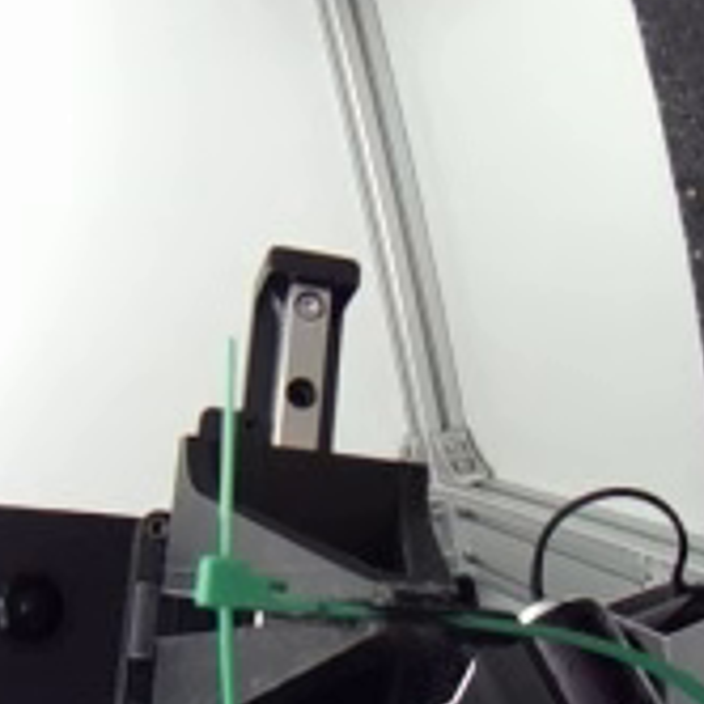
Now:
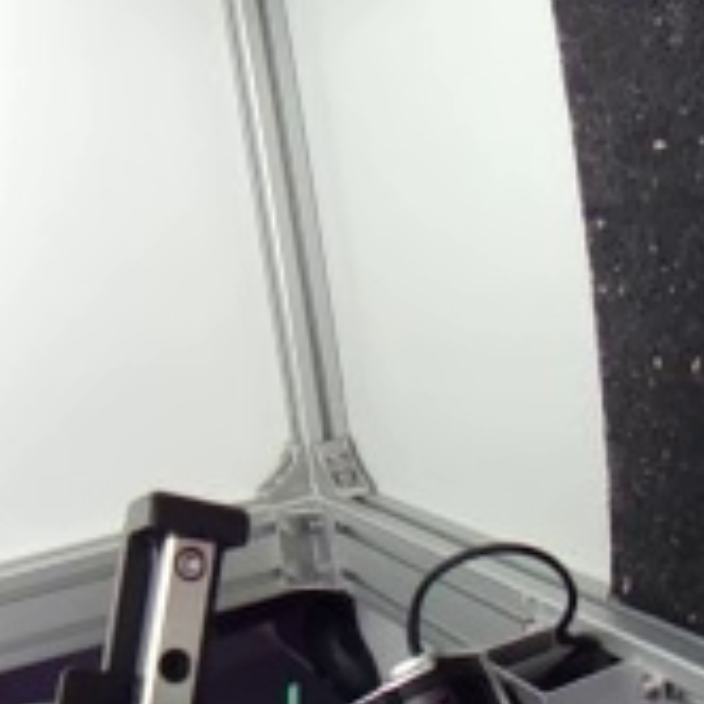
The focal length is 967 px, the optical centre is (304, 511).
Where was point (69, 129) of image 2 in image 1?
[182, 142]
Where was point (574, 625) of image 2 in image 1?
[687, 575]
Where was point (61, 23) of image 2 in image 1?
[167, 42]
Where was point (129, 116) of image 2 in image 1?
[237, 128]
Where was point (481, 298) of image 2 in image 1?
[584, 278]
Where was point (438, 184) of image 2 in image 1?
[537, 173]
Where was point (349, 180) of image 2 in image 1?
[452, 177]
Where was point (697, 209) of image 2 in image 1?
out of view
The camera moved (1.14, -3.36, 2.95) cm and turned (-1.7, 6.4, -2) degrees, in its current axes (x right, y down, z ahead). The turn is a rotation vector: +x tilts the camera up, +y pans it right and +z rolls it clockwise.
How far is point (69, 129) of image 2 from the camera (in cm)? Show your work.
Same point in image 1: (182, 142)
Lens distortion: too large to triangulate
Estimated depth ≈ 70.6 cm
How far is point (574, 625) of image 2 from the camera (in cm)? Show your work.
Same point in image 1: (687, 575)
Lens distortion: too large to triangulate
Estimated depth ≈ 49.7 cm
